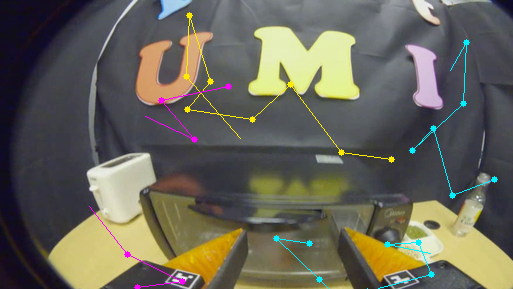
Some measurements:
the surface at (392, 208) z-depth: 0.148 metres.
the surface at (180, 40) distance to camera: 0.558 metres.
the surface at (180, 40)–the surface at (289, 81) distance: 0.460 metres.
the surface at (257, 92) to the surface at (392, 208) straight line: 0.513 metres.
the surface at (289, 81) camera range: 0.555 metres.
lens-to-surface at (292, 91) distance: 0.556 metres.
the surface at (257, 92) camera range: 0.568 metres.
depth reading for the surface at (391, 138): 0.518 metres.
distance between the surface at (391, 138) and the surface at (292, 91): 0.375 metres.
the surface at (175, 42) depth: 0.560 metres.
